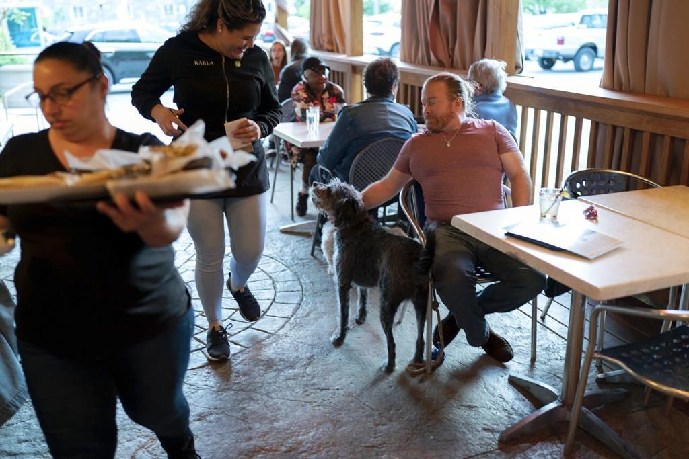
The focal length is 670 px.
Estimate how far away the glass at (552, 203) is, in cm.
260.4
